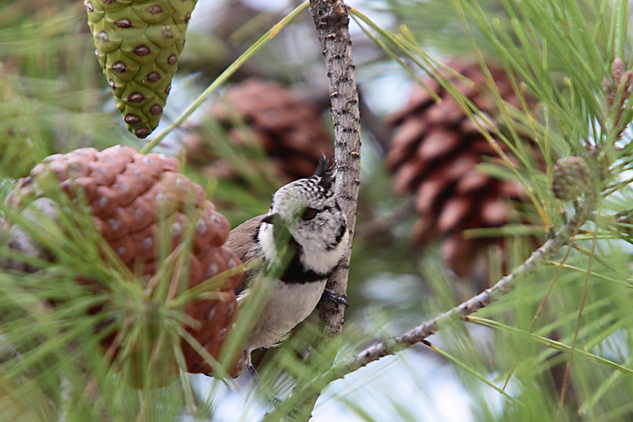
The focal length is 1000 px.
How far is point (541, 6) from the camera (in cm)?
27.3
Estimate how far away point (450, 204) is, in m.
0.466
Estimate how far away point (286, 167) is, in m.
0.486
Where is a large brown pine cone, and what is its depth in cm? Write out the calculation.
Pixel: (453, 168)
Edges: (450, 64), (462, 275)
Apparent size = √((462 − 450)² + (275 − 64)²) = 211 px
Actual size ≈ 10.0 cm
Distance = focal length × actual size / apparent size = 1000 × 10.0 / 211 = 47.4 cm
